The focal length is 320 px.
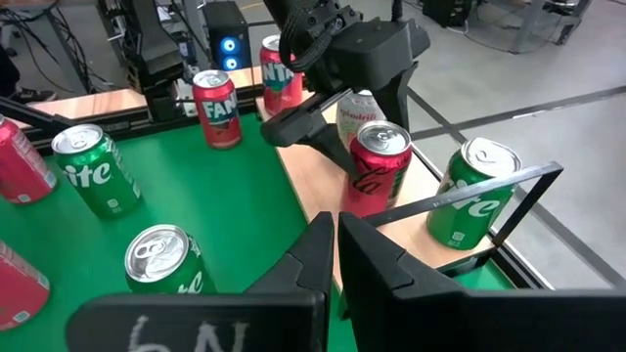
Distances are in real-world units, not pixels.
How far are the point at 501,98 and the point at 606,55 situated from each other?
54.18 inches

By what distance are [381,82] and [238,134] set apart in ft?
1.162

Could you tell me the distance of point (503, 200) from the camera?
0.299m

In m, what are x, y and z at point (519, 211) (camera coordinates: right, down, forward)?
(0.217, 0.040, 0.329)

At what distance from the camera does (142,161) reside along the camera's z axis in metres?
0.528

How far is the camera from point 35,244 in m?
0.411

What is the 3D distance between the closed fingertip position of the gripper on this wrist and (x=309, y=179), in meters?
0.336

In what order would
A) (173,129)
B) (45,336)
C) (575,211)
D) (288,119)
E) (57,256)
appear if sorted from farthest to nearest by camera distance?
1. (575,211)
2. (173,129)
3. (57,256)
4. (45,336)
5. (288,119)

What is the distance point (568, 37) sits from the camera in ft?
9.765

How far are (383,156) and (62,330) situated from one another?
38.7 centimetres

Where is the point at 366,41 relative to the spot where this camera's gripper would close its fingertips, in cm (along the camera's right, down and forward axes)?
(3.0, -11.6, 12.7)

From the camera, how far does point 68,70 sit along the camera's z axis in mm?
1376

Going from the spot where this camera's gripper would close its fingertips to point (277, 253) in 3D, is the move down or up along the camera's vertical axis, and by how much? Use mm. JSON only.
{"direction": "down", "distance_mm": 86}

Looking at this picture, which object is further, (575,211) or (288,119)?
(575,211)

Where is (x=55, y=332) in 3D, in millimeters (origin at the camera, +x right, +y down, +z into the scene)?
(-274, 171, 338)

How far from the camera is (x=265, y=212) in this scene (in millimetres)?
458

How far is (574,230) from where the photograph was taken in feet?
4.739

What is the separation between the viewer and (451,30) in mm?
3114

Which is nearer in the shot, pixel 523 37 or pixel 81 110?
pixel 81 110

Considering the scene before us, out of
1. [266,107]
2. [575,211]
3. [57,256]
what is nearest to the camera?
[57,256]

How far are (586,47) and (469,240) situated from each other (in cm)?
359.5

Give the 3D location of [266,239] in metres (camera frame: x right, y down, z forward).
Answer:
(-0.060, 0.088, 0.428)

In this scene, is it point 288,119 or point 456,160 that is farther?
point 456,160

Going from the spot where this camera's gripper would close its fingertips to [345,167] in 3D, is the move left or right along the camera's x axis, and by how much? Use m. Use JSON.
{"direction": "right", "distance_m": 0.023}

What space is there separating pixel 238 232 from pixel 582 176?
2.010 metres

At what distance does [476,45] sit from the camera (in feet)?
9.450

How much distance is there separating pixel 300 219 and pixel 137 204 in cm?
23.6
